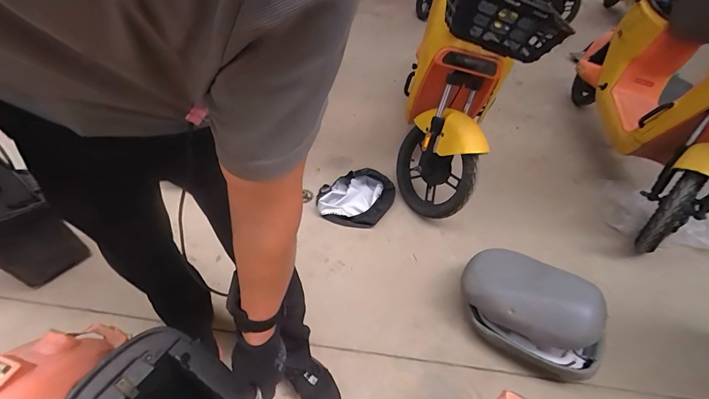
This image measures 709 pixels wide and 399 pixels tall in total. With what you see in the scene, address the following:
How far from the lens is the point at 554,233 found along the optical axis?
1.40m

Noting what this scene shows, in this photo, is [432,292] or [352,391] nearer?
[352,391]

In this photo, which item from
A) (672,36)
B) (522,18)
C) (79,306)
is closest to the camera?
(522,18)

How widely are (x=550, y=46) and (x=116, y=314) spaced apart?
61.94 inches

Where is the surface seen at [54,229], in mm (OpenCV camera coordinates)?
(-949, 94, 1048)

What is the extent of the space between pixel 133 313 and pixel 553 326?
1.30 meters

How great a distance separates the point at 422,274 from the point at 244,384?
815 mm

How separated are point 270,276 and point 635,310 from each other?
1355mm

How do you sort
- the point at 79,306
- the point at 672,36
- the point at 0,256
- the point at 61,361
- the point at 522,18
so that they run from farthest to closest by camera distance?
1. the point at 672,36
2. the point at 79,306
3. the point at 0,256
4. the point at 522,18
5. the point at 61,361

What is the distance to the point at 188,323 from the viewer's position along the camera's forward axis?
0.75m

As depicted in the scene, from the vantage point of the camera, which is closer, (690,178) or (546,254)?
(690,178)

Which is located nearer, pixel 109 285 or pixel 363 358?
pixel 363 358

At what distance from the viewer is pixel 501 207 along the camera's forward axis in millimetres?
1531

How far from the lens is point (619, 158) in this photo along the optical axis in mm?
1488

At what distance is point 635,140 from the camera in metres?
1.32

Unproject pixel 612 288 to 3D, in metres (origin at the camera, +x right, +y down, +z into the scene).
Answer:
(0.952, 0.330, 1.224)

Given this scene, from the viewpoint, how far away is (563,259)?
4.333ft

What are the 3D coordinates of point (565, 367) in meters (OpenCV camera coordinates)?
(0.552, 0.439, 0.867)

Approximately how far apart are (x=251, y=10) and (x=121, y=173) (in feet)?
1.69

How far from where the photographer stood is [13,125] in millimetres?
459

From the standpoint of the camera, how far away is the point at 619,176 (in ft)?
4.84

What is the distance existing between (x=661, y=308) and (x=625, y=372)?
24.5 cm

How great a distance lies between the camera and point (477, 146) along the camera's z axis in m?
1.13
